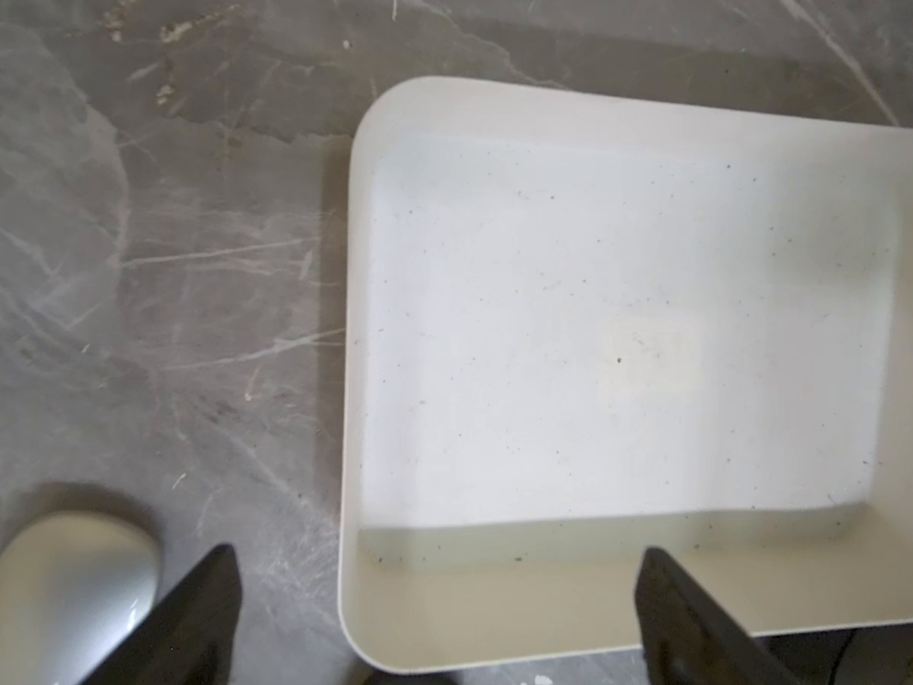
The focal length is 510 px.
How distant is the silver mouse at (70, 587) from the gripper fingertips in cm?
Roughly 17 cm.
